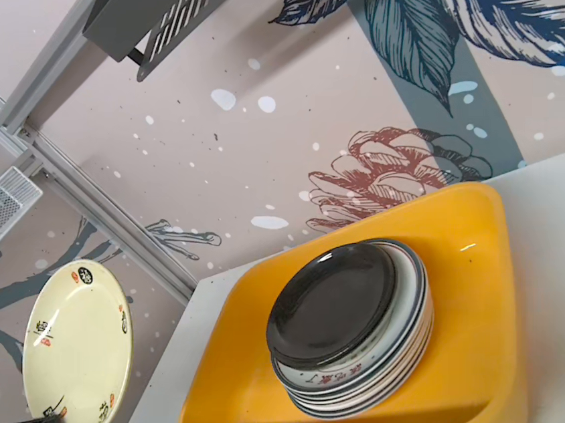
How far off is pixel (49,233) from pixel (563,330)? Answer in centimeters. It comes to 74.1 cm.
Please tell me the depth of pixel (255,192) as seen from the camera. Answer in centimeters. Roughly 70.0 cm from the viewpoint.
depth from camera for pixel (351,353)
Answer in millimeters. It's roughly 395 mm from the lens.
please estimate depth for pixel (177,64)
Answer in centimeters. Roughly 60.5 cm from the viewpoint.
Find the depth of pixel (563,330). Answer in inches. Approximately 13.9 in.
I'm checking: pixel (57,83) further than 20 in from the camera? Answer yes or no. yes
